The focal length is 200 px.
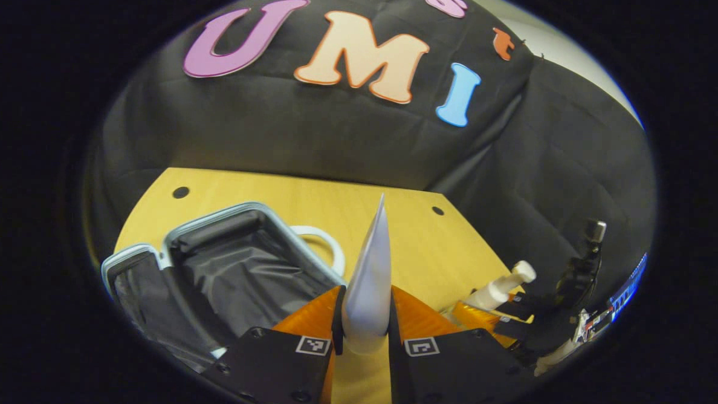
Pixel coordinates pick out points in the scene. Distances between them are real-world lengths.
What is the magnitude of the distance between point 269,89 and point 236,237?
0.387m

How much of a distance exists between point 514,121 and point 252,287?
1.082m

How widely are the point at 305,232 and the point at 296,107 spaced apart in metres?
0.346

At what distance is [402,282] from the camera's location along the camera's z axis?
1.224 feet

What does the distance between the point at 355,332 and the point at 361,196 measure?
54.0cm

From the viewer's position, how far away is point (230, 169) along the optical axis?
49.8 cm

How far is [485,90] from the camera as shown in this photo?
489 mm

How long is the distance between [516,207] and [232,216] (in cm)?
92.4

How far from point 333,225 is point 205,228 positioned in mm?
295

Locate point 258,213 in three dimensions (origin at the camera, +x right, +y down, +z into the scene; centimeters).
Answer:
(-19.5, 2.3, 34.0)

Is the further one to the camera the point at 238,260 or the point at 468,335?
the point at 238,260

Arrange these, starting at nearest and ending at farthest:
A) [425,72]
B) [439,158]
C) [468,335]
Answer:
[468,335], [425,72], [439,158]

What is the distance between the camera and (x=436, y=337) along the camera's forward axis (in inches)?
2.33

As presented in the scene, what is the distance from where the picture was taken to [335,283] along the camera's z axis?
0.263 m

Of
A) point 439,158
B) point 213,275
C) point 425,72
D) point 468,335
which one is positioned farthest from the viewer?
point 439,158

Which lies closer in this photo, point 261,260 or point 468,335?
point 468,335

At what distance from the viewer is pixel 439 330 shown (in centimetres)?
6.9

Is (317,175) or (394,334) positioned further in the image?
(317,175)

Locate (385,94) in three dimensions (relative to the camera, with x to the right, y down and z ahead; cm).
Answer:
(6.8, -33.9, 45.8)

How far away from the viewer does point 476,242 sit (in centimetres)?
58.9

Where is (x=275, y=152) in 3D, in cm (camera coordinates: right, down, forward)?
(-24.0, -16.2, 50.0)

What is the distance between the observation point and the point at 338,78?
39.1cm

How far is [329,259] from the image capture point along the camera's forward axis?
364 millimetres
